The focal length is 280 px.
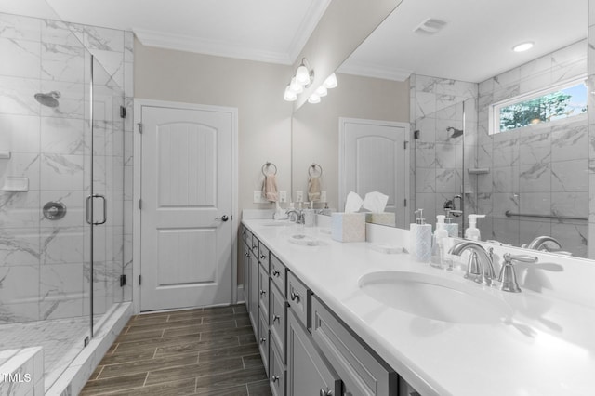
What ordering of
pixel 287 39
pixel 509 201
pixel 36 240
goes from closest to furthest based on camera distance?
pixel 509 201
pixel 36 240
pixel 287 39

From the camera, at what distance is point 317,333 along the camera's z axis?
84 centimetres

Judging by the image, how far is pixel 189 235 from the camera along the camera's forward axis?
2.71 meters

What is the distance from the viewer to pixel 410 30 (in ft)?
4.28

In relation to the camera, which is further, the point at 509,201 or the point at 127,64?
the point at 127,64

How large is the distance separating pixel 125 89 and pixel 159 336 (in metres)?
2.17

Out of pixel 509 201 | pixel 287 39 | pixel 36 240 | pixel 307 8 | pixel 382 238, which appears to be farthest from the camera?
pixel 287 39

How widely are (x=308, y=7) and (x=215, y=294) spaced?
2.68m

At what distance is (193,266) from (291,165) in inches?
55.0

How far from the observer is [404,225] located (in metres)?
1.38

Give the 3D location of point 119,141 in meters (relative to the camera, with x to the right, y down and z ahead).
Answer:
(-1.60, -0.50, 2.52)

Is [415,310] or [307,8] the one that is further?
[307,8]

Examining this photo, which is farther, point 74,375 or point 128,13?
point 128,13

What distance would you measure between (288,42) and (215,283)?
248cm

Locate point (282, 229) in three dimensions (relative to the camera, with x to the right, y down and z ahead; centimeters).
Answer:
(-12, 24, 221)

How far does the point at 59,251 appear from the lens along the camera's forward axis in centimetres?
198

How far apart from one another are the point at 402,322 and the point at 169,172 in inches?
102

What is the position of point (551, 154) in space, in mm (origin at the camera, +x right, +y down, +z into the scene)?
(679, -115, 751)

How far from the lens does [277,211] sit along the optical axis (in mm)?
2852

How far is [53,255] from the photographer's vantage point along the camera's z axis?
196 cm

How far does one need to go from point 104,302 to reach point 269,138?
2055mm

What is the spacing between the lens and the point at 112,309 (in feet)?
7.84

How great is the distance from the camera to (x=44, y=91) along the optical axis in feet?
6.05
